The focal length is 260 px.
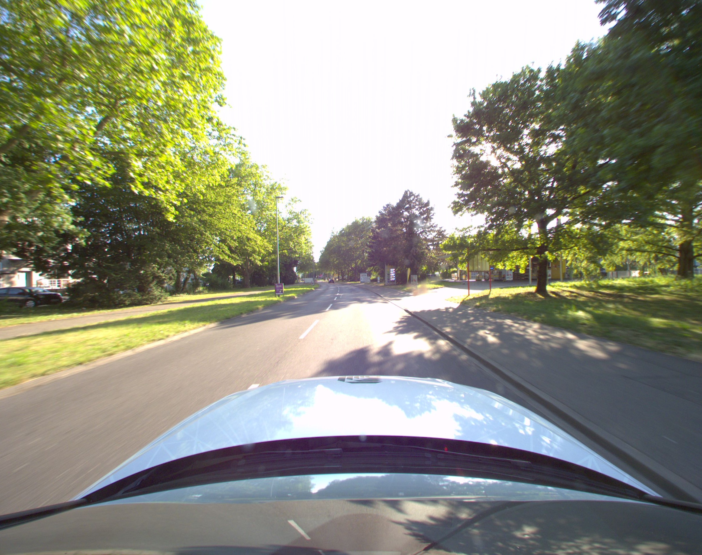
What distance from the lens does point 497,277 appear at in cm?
3998

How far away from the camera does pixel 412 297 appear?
63.8ft

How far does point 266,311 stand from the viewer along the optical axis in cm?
1323

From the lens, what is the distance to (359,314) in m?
11.0

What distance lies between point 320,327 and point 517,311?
268 inches

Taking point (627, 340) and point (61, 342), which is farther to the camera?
point (61, 342)

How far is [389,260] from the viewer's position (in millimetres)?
42411

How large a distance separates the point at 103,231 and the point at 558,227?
28425mm

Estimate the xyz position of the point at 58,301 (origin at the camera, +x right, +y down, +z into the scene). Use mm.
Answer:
(-20684, 1779, 18274)

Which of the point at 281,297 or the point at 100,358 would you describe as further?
the point at 281,297

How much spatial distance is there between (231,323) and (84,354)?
15.3 feet

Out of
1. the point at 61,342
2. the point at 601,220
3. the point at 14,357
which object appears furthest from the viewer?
the point at 601,220

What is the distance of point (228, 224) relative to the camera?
23275 millimetres

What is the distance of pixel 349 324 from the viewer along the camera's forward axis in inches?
338

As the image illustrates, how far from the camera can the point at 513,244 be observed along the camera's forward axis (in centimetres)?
1580

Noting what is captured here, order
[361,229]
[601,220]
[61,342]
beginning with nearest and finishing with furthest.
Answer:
[61,342], [601,220], [361,229]

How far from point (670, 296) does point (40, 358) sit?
1992 centimetres

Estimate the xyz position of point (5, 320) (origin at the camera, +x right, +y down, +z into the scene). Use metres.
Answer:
(-15.80, 1.96, 11.82)

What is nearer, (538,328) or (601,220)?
(538,328)

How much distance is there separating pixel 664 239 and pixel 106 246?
40.8 m

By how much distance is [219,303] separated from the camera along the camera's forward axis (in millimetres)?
15121

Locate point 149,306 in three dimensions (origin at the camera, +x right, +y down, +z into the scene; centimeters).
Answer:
(-1275, 186, 1626)

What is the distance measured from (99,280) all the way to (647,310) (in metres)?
27.0
